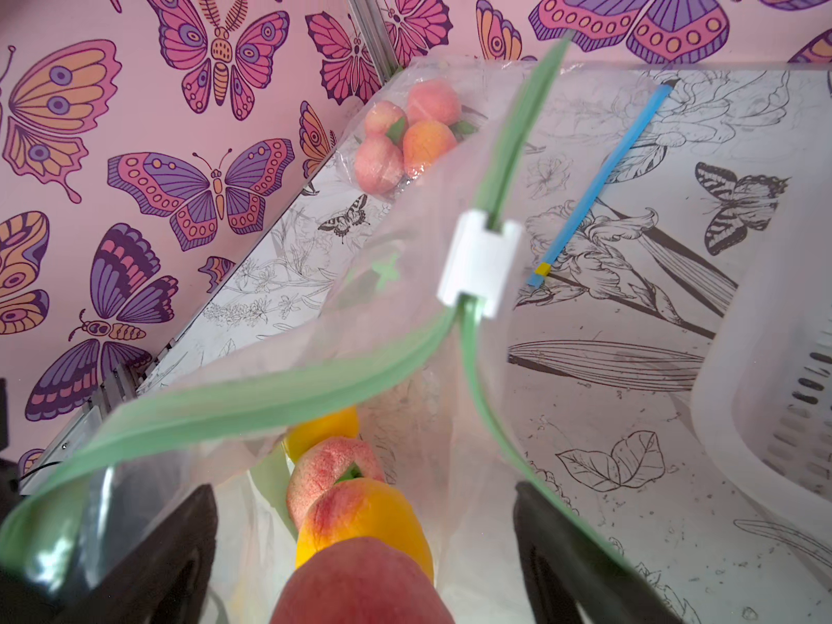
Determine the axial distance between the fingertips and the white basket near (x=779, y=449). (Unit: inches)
3.8 in more.
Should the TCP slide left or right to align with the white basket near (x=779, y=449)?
Right, judging by the image.
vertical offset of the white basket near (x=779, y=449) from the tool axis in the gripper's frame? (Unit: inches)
It's 3.2 in down in the gripper's frame.
